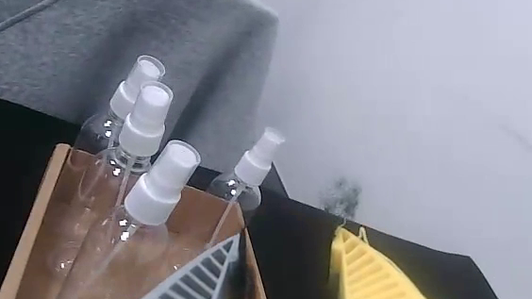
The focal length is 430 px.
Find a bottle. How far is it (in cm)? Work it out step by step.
Position in the image: (124, 248)
Edges: (100, 220), (166, 252)
Apparent span = √((166 − 100)² + (252 − 220)²) = 73 px
Physical span ≈ 3.8 cm
Depth = focal length × physical span / apparent span = 430 × 3.8 / 73 = 22.4 cm
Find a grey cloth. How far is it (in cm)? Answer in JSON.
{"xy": [82, 10], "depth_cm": 42.4}
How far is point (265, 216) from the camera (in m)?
0.496
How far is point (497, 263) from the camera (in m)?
0.793
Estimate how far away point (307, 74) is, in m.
1.412
